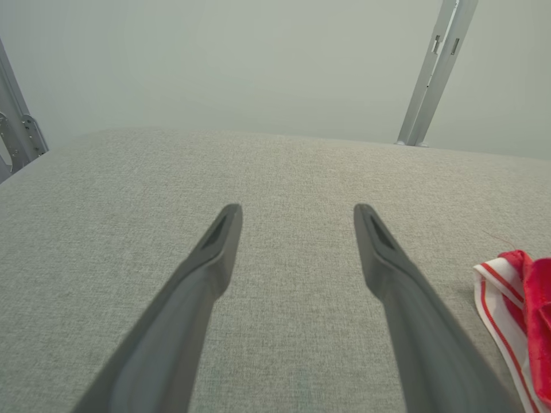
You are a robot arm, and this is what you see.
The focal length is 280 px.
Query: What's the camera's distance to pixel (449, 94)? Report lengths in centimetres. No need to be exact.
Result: 66 cm.
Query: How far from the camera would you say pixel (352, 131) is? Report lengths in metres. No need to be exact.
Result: 0.73 m.
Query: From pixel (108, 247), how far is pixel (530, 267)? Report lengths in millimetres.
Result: 297 mm.
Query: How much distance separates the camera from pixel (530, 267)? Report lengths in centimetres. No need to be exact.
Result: 16 cm.
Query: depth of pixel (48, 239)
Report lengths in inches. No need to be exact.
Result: 9 in.
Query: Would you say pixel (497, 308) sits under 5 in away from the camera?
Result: No.
